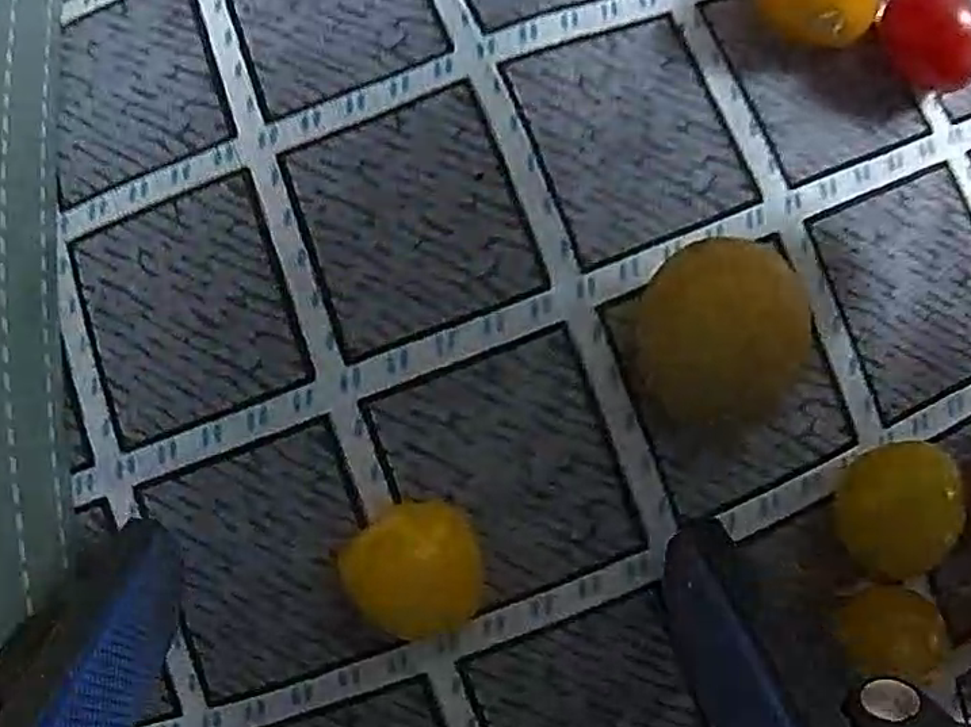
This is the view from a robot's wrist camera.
### Which direction, left or right, would the yellow cherry tomato at (899,502) need to go to end up on the other side of the yellow fruit at (411,570) as seen by the camera?
left

### Using pixel coordinates with the origin at the top-left corner, does the yellow fruit at (411,570) have a smaller x value than the yellow cherry tomato at (899,502)?
yes

